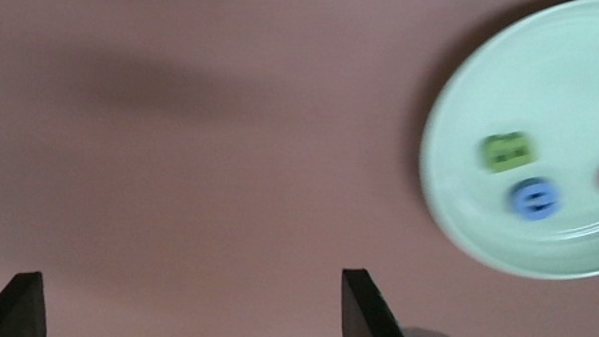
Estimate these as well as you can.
how much further does the gripper need to advance to be level with the green letter
In centimetres, please.
Answer: 18.9 centimetres more.
Is the mint green plate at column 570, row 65 still farther away than 30 centimetres along the line the tool tip is pointing?
Answer: Nope
Up or down, in the image from the gripper's camera, to point the fingers at the mint green plate?
Answer: Move the hand up.
how much do we shift the wrist sideways to center the fingers on the green letter
In centimetres, please.
Answer: Maybe 20.6 centimetres to the right.
how much left or right till im lined up with the mint green plate
In centimetres, please.
Answer: Best guess: 23.7 centimetres to the right.
